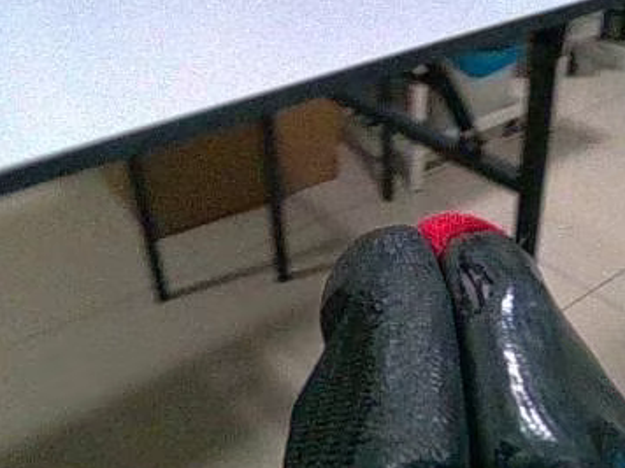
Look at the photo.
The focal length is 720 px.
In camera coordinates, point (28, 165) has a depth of 40.8 centimetres.
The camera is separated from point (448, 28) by 54.9 centimetres.
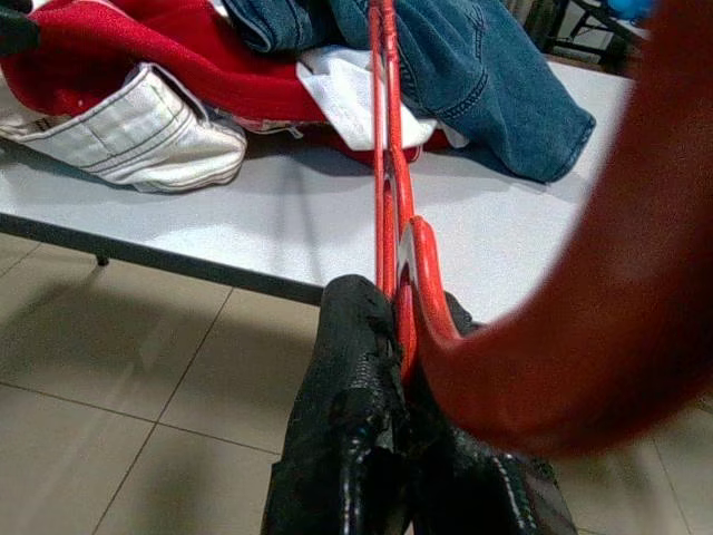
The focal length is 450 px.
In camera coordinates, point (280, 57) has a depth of 28.2 centimetres.
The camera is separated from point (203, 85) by 26.0 centimetres.
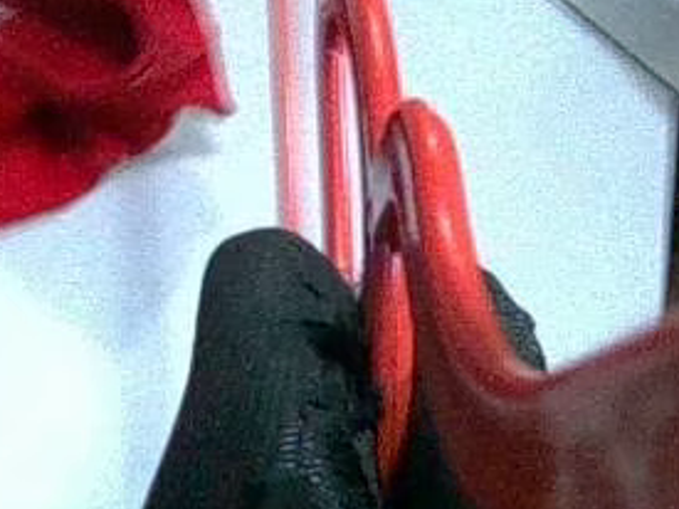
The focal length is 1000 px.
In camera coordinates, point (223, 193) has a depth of 40.4 centimetres.
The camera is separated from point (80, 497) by 28.4 centimetres.
